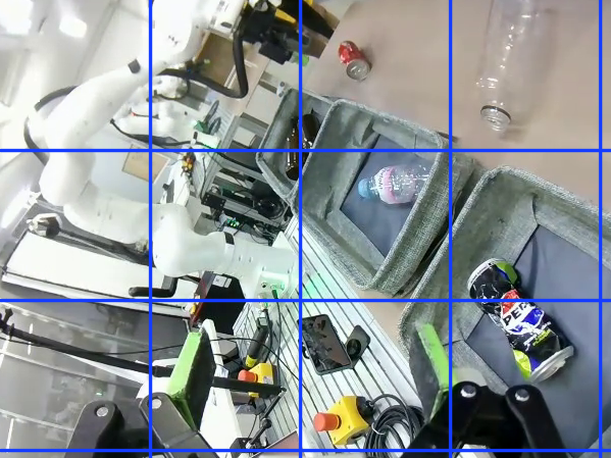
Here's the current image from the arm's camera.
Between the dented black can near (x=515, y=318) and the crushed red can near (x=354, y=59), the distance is 0.6 metres.
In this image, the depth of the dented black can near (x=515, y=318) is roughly 0.3 metres.
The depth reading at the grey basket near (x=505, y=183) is 0.3 metres.
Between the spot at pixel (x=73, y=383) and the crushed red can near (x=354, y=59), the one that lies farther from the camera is the spot at pixel (x=73, y=383).
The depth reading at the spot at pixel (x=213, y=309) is 2.3 metres.
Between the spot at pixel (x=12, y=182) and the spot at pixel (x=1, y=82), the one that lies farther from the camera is the spot at pixel (x=12, y=182).
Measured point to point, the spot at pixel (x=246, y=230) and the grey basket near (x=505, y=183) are 2.5 metres apart.
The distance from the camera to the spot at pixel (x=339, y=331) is 0.8 metres.
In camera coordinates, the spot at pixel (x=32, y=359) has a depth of 2.5 metres.
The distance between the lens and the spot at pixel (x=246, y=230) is 2.7 metres.
